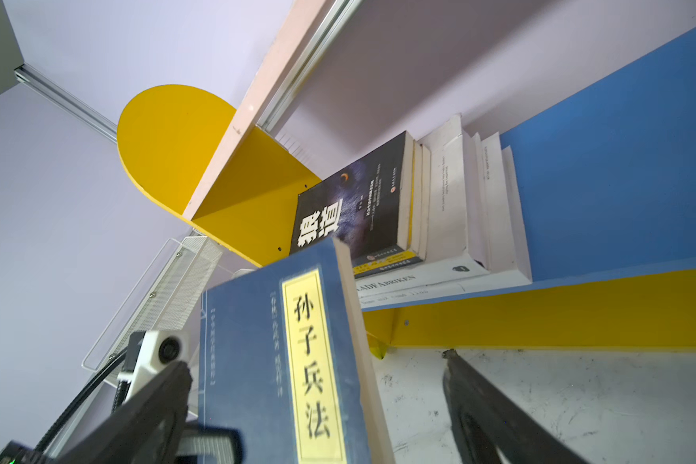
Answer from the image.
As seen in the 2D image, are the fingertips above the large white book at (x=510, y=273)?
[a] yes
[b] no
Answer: [b] no
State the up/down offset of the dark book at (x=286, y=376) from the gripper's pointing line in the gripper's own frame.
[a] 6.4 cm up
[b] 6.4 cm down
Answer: [b] 6.4 cm down
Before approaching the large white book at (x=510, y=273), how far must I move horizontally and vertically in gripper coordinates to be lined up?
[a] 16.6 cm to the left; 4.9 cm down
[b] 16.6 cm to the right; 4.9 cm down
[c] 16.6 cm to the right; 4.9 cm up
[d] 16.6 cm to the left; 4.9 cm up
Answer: [b] 16.6 cm to the right; 4.9 cm down
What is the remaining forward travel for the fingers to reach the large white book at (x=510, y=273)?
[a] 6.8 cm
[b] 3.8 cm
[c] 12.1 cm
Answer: [c] 12.1 cm
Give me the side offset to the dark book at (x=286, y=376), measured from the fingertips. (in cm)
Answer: 1.7 cm to the left
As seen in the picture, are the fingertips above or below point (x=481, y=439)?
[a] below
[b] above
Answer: [b] above
